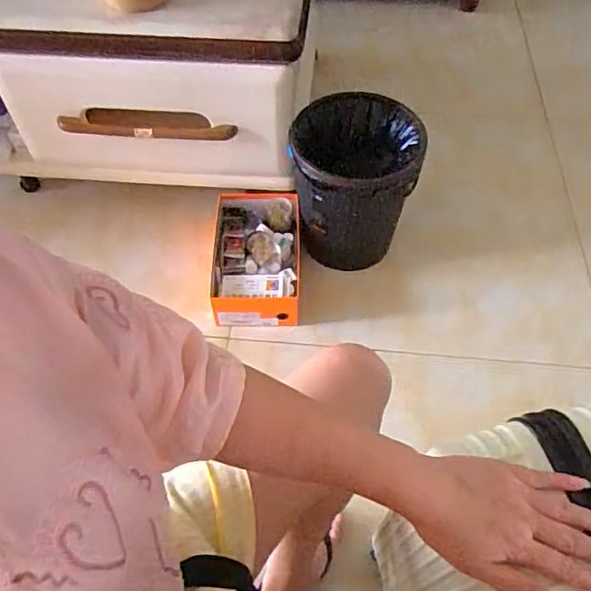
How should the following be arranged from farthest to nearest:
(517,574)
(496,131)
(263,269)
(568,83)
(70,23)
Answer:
(568,83) → (496,131) → (263,269) → (70,23) → (517,574)

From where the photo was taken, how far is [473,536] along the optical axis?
0.419 metres

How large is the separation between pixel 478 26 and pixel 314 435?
1.570 m

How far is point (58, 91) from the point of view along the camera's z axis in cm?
100.1

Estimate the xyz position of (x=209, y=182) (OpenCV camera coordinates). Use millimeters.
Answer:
(-190, -251, 1201)

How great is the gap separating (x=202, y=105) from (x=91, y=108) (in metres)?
0.212

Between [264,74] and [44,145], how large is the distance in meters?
0.480

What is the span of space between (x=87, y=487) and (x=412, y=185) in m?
0.876

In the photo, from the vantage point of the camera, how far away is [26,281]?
275mm

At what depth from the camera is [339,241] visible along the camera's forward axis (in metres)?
1.172

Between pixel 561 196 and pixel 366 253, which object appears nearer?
pixel 366 253

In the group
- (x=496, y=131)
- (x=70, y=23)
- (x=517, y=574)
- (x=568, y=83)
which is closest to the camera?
(x=517, y=574)

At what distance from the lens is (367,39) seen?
1620 mm

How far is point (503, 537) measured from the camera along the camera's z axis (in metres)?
0.419

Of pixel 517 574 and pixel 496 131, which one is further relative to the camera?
pixel 496 131

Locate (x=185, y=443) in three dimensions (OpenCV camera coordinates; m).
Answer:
(-0.084, 0.113, 0.412)

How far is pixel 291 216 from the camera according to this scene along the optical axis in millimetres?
1213

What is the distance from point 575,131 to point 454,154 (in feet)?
1.289

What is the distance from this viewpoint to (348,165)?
110.8cm

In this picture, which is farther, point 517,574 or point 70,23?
point 70,23

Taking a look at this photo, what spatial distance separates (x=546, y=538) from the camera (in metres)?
0.430

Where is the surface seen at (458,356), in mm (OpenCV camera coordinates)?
(330, 124, 1110)

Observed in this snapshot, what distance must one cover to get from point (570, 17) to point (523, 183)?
31.36 inches
